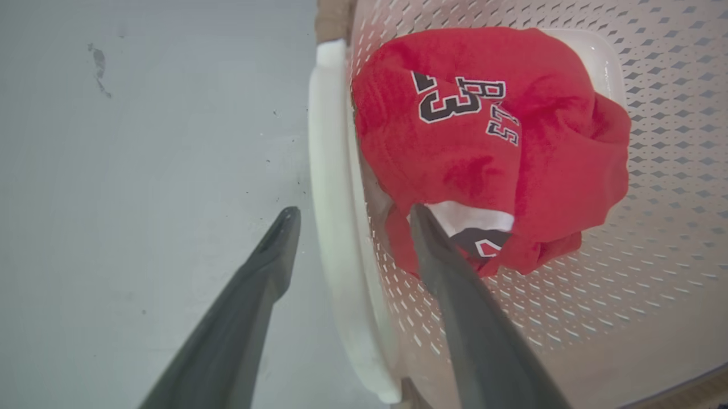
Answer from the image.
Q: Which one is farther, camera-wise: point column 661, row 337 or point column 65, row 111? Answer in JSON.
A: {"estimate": "point column 65, row 111"}
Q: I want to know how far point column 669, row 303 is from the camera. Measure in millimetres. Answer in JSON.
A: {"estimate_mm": 187}
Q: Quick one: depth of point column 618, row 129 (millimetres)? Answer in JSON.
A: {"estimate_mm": 166}
